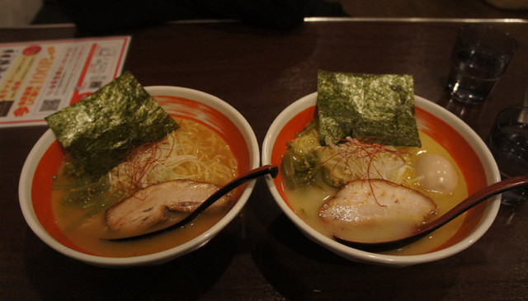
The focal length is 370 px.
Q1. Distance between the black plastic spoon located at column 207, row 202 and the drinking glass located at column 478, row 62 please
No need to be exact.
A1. 15 inches.

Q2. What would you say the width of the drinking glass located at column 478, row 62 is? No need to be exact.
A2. 3 inches.

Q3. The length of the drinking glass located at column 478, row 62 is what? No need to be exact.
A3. 4 inches.

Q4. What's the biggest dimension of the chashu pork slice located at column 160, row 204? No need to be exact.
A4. 4 inches.

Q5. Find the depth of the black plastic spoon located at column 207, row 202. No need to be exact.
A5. 11 inches.

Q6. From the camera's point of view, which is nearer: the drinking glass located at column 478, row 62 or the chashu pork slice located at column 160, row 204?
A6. The chashu pork slice.

